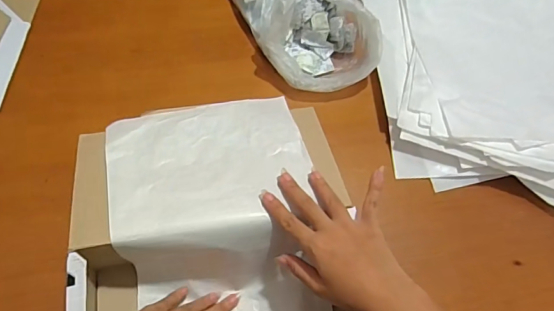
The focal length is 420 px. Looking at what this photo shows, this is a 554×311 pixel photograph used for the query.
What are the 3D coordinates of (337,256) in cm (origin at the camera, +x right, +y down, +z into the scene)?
(5.0, 8.6, 36.4)

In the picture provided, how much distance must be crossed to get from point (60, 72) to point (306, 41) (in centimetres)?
35.4

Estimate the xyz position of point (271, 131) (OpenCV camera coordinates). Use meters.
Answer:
(-0.007, -0.027, 0.475)

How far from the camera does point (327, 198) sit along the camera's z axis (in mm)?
414

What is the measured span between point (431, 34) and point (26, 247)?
24.48 inches

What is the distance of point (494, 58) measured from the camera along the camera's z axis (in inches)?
24.67

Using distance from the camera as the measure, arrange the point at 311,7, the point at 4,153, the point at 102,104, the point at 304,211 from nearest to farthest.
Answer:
the point at 304,211, the point at 4,153, the point at 102,104, the point at 311,7

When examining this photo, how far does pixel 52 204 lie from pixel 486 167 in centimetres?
54.4

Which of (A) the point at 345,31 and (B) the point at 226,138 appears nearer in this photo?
(B) the point at 226,138

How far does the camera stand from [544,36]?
25.50 inches

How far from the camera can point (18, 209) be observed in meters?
0.493

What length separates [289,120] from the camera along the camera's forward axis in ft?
1.598

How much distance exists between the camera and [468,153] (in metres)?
0.547

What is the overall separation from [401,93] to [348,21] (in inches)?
5.37

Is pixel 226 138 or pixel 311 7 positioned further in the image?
pixel 311 7

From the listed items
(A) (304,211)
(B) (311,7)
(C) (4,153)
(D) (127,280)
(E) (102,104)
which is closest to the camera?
(A) (304,211)

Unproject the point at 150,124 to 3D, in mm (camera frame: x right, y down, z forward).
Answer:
(-144, -35, 465)

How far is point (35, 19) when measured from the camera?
59.7 centimetres

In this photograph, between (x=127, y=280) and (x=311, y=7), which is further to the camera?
(x=311, y=7)

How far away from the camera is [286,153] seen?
459 mm

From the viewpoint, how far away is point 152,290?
1.529ft

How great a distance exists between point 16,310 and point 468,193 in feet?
1.841

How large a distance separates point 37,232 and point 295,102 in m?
0.375
